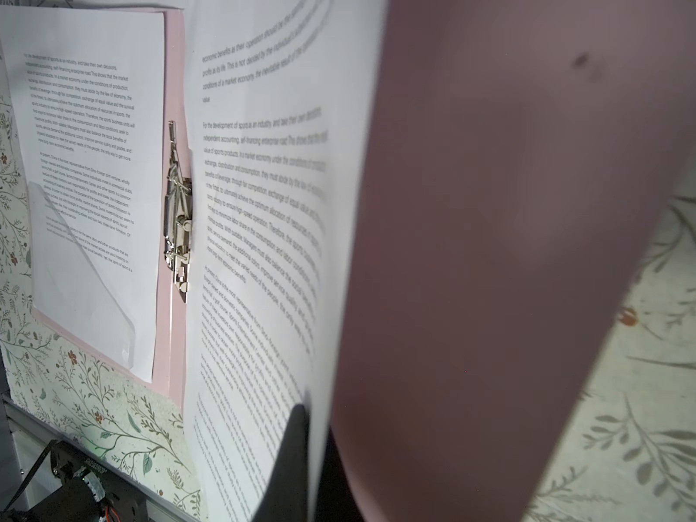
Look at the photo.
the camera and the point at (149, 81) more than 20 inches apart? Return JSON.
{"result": false}
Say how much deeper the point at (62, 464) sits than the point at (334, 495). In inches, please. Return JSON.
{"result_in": 12.3}
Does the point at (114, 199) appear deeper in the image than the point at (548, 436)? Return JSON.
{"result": true}
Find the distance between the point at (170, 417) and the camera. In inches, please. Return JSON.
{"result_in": 10.8}
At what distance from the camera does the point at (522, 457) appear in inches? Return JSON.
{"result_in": 6.6}
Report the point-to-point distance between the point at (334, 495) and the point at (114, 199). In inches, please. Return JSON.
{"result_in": 11.8}
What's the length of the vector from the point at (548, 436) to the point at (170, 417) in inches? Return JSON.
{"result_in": 11.9}
